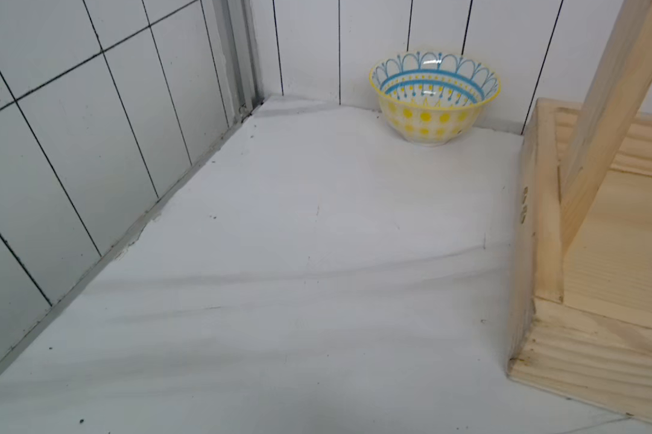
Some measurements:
the patterned bowl observed depth:
15.6 in
the patterned bowl width, estimated:
4.3 in
